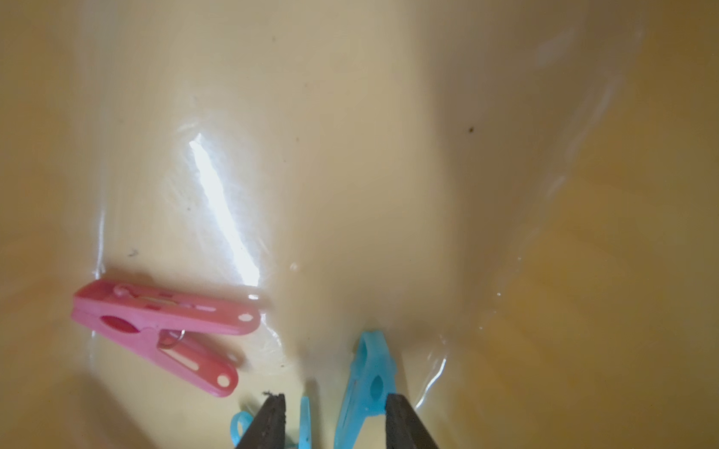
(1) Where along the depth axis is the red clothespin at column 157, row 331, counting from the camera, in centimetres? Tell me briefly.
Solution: Roughly 8.8 cm.
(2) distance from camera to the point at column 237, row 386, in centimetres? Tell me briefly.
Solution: It's roughly 10.7 cm from the lens.
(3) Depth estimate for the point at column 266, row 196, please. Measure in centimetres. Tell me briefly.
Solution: Close to 8.9 cm.
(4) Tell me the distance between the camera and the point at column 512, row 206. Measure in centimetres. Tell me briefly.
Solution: Maybe 10.3 cm.
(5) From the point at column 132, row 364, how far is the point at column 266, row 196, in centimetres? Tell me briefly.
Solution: approx 8.2 cm
